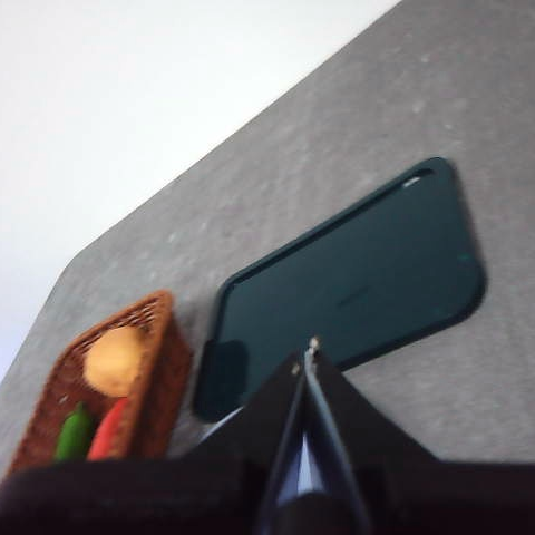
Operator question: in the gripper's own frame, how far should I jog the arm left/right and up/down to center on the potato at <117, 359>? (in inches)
left 6.7, down 6.7
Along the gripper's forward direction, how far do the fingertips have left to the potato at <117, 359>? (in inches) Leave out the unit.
11.4
